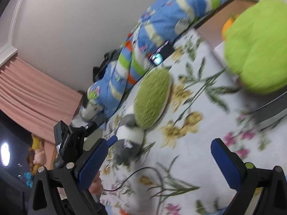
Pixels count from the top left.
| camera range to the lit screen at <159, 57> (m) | 0.644 |
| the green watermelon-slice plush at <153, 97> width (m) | 0.112 |
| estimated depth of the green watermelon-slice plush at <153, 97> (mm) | 403 |
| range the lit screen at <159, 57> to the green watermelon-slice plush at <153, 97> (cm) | 34.3 |
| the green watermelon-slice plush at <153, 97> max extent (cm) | 24.2 |
